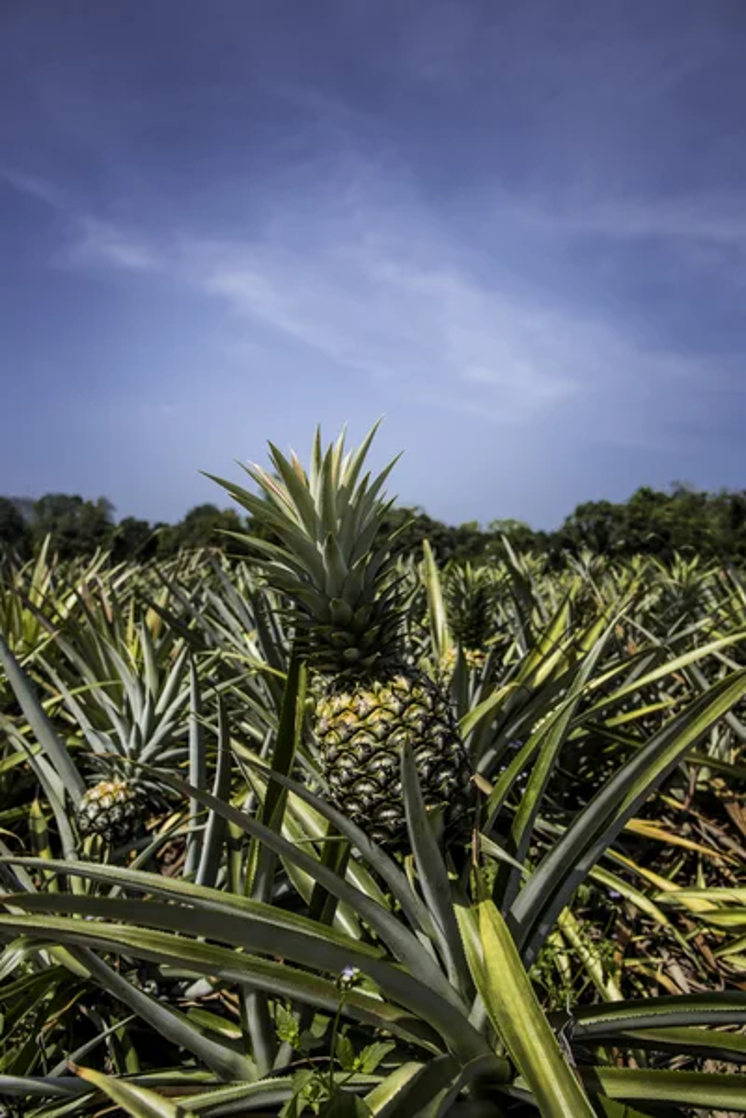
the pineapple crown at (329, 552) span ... 17.7cm
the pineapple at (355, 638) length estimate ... 30.7cm
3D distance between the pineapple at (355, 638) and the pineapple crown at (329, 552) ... 7.7cm
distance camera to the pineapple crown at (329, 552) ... 63.4cm
